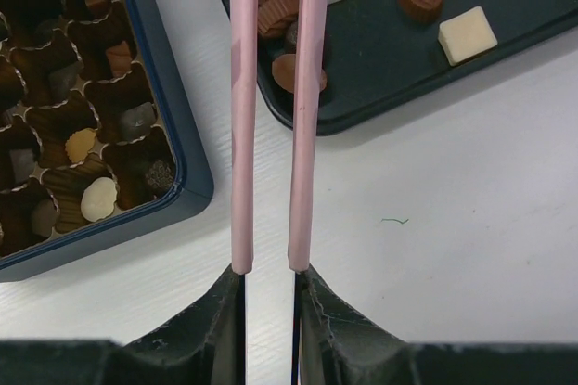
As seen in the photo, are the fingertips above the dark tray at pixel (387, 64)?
No.
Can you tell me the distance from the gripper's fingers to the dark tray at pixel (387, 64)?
My estimate: 0.188 meters.
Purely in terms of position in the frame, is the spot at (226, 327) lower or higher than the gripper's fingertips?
In the frame, the spot at (226, 327) appears lower than the gripper's fingertips.
